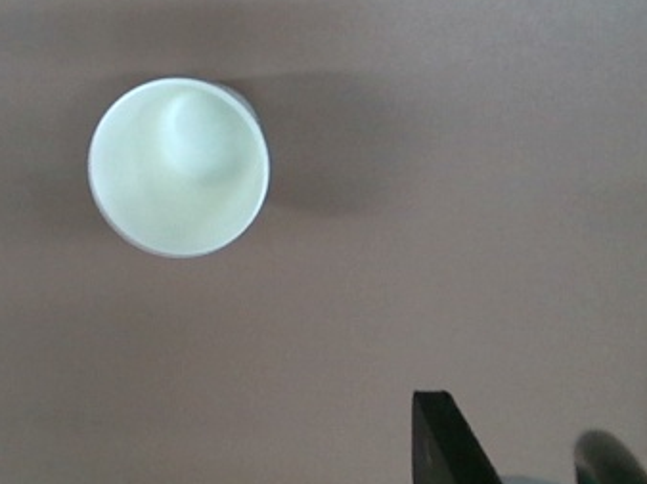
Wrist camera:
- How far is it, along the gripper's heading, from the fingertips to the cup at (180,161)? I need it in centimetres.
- around 21.8 centimetres
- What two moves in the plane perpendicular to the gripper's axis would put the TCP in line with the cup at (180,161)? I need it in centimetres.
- left: 1.8 centimetres / up: 2.1 centimetres
